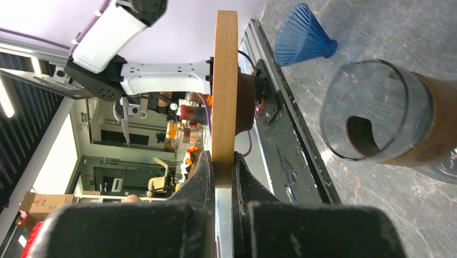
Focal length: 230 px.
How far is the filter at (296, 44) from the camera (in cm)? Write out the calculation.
Physical size ≈ 8.4 cm
Endpoints: (276, 61), (320, 25)
Size in pixels = √((320 − 276)² + (61 − 25)²) = 57 px
Depth = focal length × physical size / size in pixels = 230 × 8.4 / 57 = 33.9 cm
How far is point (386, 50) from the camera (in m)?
0.29
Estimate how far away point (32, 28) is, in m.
0.71
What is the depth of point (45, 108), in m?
4.03
